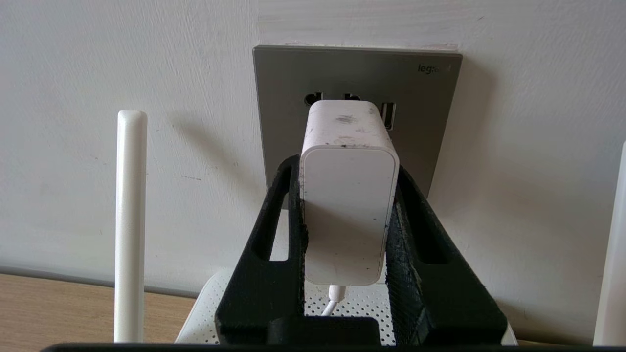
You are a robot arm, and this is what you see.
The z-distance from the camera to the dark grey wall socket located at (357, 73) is 12.6 cm.
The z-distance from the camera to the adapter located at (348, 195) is 10.0 cm.
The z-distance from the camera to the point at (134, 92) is 15.8 cm.
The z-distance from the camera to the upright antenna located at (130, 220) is 15.5 cm.
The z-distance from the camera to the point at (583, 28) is 11.4 cm.
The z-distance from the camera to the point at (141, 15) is 13.6 cm.
